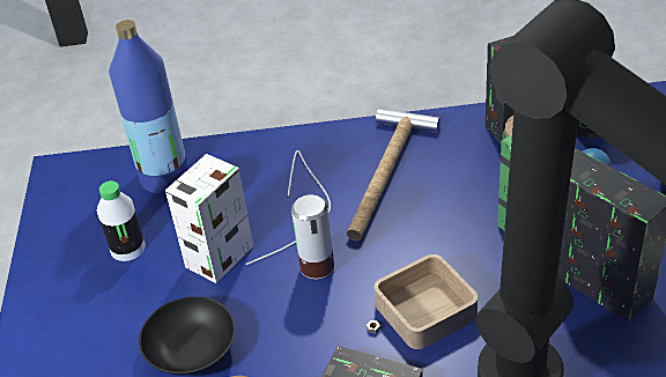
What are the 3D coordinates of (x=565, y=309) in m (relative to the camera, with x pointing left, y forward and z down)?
(-0.288, 1.232, 0.149)

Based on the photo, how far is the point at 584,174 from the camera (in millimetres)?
1341

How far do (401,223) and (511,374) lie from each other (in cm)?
36.3

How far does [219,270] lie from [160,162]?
0.239 meters

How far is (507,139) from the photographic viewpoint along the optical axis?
4.705ft

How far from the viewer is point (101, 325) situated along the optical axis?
1.463 metres

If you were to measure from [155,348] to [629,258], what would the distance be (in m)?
0.667

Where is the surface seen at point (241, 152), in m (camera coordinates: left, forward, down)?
(0.163, 1.735, -0.064)

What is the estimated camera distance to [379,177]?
161.9 centimetres

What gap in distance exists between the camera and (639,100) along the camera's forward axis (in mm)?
914

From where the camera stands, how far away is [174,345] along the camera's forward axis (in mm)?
1420

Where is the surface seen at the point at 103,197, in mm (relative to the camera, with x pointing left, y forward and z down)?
(350, 1486, 13)

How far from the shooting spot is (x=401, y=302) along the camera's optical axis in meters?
1.449

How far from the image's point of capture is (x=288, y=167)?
1695 millimetres

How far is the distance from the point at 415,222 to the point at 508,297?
39.3 centimetres

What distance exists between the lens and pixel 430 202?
63.10 inches
